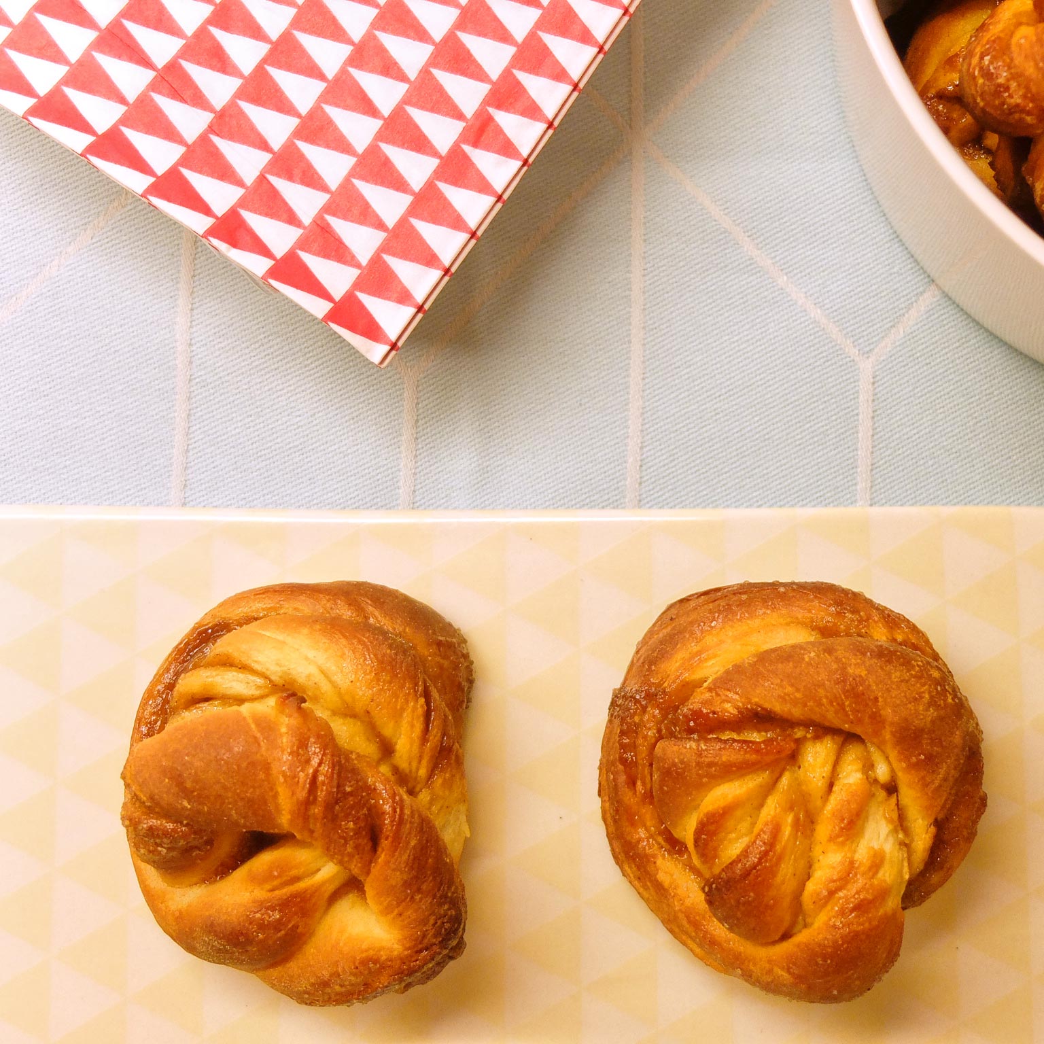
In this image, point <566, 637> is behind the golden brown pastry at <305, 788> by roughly 0.064 meters.
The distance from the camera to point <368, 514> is 0.436 meters.
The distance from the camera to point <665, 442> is 0.450 meters.
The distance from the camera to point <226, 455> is 0.448 meters.
